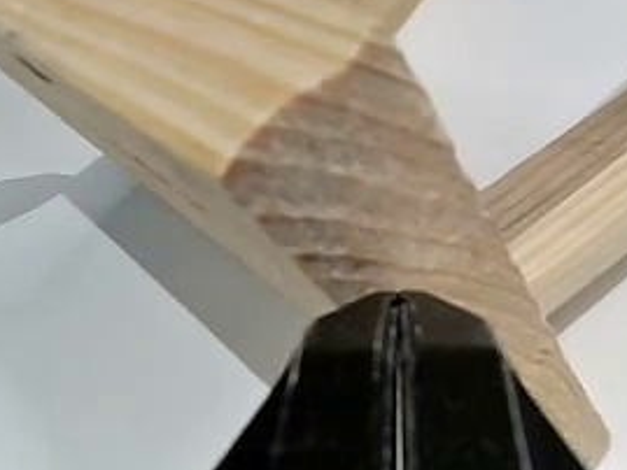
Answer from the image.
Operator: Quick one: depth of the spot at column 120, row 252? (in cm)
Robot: 31.7 cm.
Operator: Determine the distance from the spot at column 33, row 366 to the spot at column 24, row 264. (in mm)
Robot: 65 mm.
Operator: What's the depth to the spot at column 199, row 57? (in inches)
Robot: 3.9 in.
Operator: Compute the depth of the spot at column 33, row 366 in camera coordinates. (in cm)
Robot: 29.1 cm.
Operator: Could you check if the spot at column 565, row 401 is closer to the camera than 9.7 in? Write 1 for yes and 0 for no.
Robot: 1
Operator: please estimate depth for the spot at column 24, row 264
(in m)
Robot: 0.339 m.
